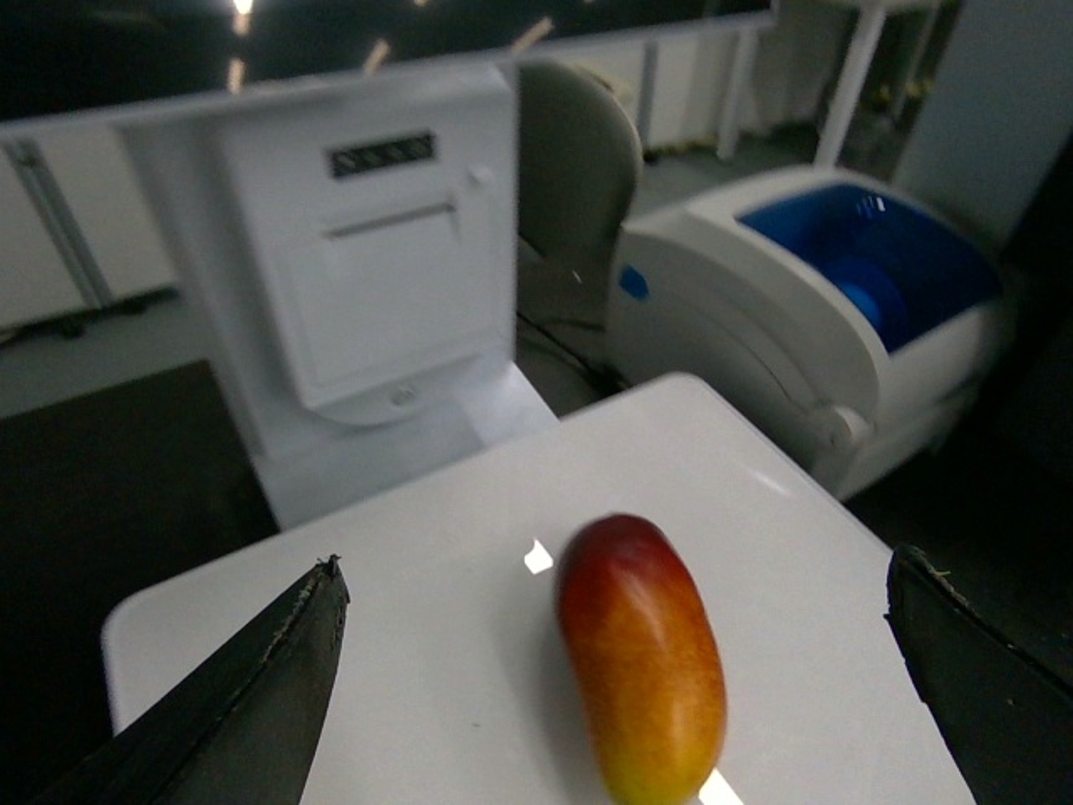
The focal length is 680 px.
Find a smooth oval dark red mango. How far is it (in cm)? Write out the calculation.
Position in the image: (634, 628)
Edge pixels: (578, 678), (713, 640)
Apparent span = sqrt((713 - 578)^2 + (678 - 640)^2) = 140 px
True span ≈ 5.4 cm
Depth = focal length * true span / apparent span = 680 * 5.4 / 140 = 26.2 cm
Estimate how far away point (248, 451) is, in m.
0.389
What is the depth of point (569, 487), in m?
0.381
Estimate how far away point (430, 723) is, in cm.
28.5
